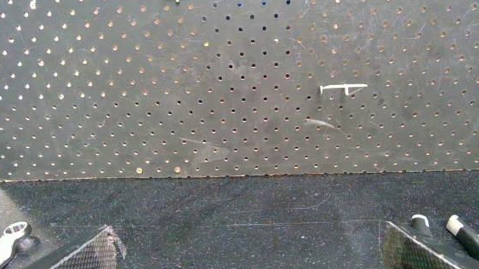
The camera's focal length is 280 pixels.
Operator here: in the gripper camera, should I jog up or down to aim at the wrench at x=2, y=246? down
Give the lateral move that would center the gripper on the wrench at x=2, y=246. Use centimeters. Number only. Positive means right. -25.7
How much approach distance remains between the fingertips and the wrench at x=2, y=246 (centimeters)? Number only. 11.7
